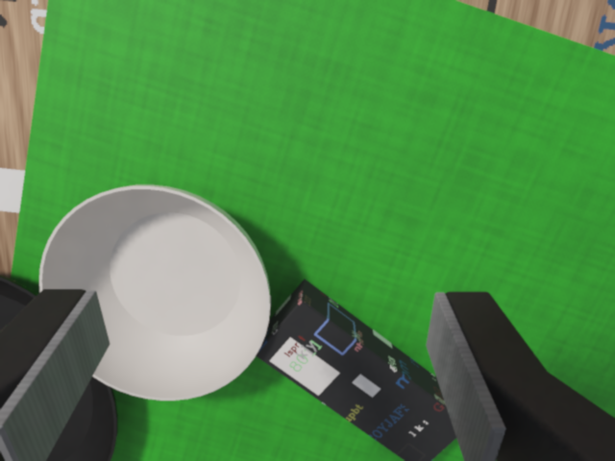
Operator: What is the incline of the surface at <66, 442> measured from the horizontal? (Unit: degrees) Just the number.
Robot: 0
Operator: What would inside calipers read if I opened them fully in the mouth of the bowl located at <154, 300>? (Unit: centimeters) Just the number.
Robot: 10.1
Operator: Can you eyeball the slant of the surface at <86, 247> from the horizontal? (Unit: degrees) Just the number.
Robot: 50
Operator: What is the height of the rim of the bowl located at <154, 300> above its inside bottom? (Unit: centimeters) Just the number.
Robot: 2.9
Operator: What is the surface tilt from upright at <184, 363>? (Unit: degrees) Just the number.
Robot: 38
